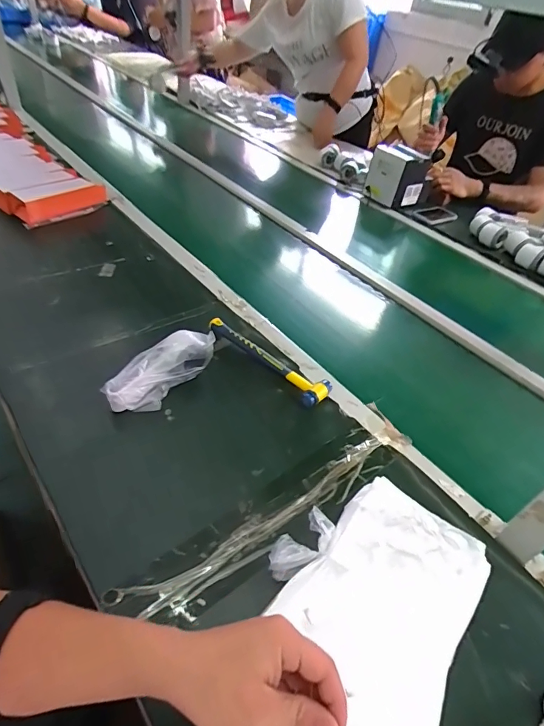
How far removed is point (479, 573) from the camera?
43.3 centimetres

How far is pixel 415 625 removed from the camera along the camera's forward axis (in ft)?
1.317

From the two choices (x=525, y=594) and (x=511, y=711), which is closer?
(x=511, y=711)

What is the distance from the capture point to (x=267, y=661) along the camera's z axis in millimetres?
282

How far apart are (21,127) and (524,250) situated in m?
1.582

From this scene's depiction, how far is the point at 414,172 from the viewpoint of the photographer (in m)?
1.234

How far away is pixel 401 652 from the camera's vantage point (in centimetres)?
38.8

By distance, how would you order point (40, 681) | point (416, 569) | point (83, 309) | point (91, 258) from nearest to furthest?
1. point (40, 681)
2. point (416, 569)
3. point (83, 309)
4. point (91, 258)

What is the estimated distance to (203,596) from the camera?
43.9 centimetres

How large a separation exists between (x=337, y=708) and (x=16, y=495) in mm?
1427

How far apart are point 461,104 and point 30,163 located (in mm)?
1402

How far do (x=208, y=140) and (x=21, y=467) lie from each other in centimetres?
181.7

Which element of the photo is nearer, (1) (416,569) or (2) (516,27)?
(1) (416,569)

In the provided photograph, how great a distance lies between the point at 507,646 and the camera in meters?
0.438

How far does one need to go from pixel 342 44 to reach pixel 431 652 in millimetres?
1811

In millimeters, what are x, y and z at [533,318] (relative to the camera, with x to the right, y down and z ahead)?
(1168, -199, 1880)

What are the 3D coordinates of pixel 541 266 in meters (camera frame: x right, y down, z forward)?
(0.686, -0.246, 1.070)

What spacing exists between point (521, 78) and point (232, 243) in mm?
978

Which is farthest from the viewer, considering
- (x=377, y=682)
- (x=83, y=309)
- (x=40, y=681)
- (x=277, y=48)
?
(x=277, y=48)

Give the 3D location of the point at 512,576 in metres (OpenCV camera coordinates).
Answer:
(0.275, 0.244, 0.482)

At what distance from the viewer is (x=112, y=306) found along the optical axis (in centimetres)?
77.9

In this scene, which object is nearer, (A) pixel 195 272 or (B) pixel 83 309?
(B) pixel 83 309

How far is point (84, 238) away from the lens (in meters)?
0.947
